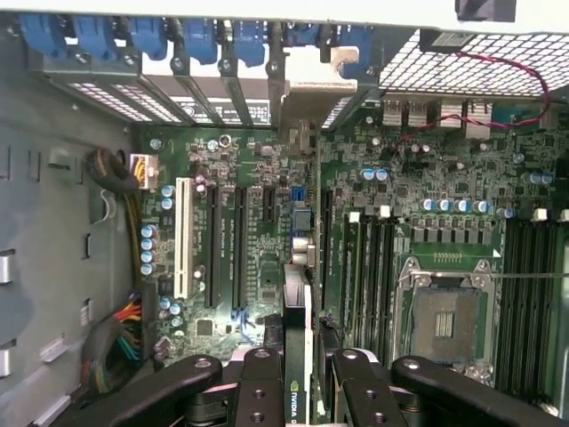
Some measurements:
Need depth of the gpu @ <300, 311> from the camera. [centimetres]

Approx. 13.1 centimetres

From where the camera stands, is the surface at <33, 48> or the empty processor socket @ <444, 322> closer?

The surface at <33, 48>

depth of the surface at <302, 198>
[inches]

Approx. 10.1 inches

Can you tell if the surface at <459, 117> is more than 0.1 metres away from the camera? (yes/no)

Yes

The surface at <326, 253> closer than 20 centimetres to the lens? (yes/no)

No

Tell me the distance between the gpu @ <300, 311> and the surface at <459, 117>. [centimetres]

Approx. 17.9 centimetres

